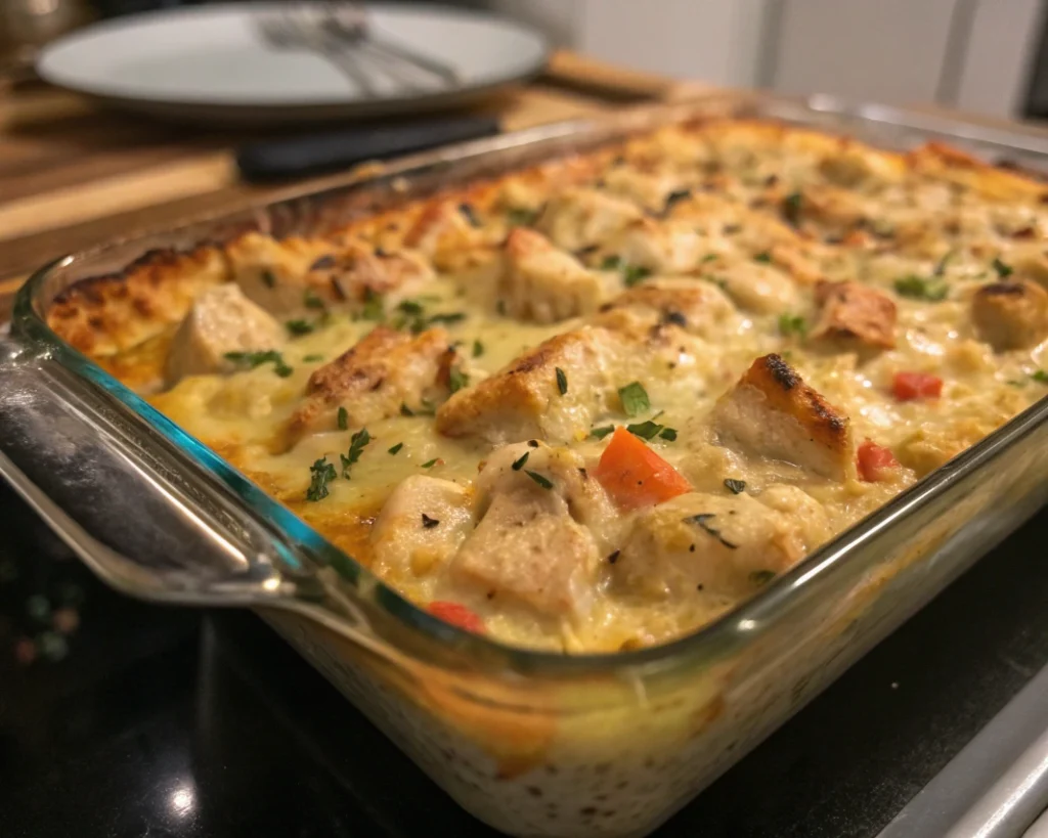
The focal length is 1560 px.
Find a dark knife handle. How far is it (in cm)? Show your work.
Pixel: (354, 145)
Edges: (236, 165), (496, 123)
Size in pixels = √((496 − 236)² + (165 − 123)²) = 263 px
Physical size ≈ 10.7 cm
Distance = focal length × physical size / size in pixels = 1560 × 10.7 / 263 = 63.5 cm
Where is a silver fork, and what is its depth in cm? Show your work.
Pixel: (311, 42)
Edges: (259, 13), (377, 90)
Size in pixels = √((377 − 259)² + (90 − 13)²) = 141 px
Physical size ≈ 7.4 cm
Distance = focal length × physical size / size in pixels = 1560 × 7.4 / 141 = 81.9 cm
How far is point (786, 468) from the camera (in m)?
0.41
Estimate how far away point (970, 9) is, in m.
1.08
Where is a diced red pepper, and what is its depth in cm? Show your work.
Pixel: (638, 473)
Edges: (603, 453), (683, 493)
Size in pixels = √((683 − 603)² + (493 − 453)²) = 89 px
Physical size ≈ 2.3 cm
Distance = focal length × physical size / size in pixels = 1560 × 2.3 / 89 = 40.3 cm
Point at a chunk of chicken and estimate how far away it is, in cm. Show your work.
Pixel: (718, 543)
Edges: (612, 569), (826, 519)
Size in pixels = √((826 − 612)² + (569 − 519)²) = 220 px
Physical size ≈ 5.2 cm
Distance = focal length × physical size / size in pixels = 1560 × 5.2 / 220 = 36.9 cm
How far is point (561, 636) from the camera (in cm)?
36.3
